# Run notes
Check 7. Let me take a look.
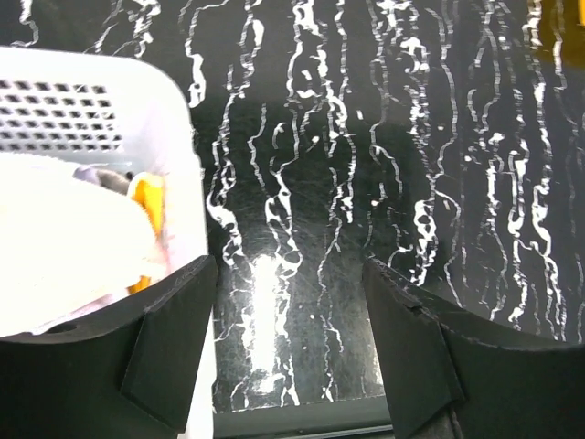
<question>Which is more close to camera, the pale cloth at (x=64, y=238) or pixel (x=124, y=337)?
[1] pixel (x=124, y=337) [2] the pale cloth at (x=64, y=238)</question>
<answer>1</answer>
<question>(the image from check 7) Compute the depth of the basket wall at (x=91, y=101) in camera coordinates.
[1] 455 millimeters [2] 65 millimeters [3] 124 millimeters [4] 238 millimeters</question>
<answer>4</answer>
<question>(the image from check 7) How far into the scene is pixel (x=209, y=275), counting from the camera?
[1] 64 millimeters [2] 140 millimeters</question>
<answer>2</answer>
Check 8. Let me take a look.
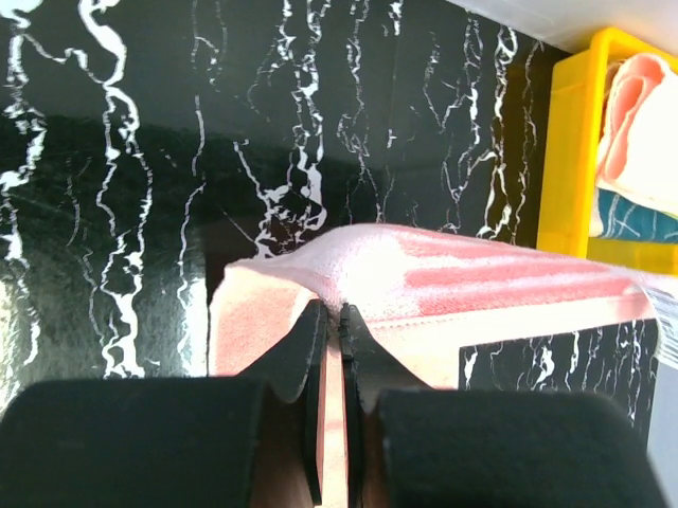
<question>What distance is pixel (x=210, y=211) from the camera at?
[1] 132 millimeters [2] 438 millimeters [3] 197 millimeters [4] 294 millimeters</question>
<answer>4</answer>
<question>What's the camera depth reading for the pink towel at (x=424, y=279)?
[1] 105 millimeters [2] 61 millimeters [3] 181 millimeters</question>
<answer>3</answer>
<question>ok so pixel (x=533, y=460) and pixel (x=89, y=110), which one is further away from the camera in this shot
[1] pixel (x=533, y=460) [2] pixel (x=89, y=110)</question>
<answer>2</answer>
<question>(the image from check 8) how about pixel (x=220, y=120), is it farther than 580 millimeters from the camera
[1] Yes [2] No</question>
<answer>2</answer>
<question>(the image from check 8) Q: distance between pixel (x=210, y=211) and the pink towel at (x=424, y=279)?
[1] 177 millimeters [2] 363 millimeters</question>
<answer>1</answer>
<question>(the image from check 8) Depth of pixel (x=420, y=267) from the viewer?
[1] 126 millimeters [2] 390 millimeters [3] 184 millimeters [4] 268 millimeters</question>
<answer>3</answer>
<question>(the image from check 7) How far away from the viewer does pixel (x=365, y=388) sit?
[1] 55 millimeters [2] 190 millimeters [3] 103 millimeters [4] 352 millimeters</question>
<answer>4</answer>
